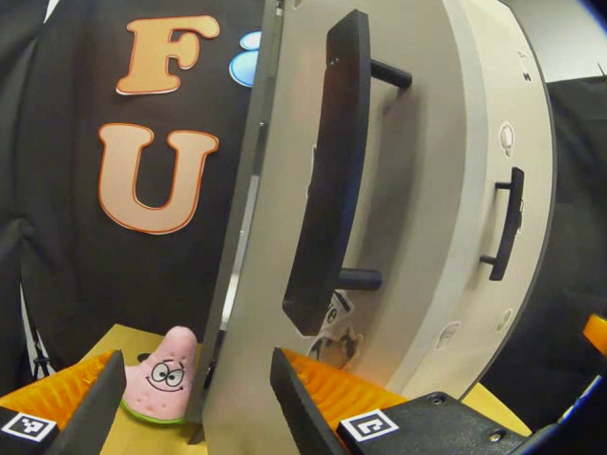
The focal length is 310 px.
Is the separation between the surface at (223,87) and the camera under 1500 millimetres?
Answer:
yes
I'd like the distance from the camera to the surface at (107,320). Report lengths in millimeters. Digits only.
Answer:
706
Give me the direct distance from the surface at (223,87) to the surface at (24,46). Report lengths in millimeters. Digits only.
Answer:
585
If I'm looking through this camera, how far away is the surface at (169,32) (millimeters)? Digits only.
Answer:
637
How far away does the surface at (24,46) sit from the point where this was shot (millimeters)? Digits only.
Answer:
398
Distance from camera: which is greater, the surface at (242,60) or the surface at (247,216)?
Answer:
surface at (242,60)
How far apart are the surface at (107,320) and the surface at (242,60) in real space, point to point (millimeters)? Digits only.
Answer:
923
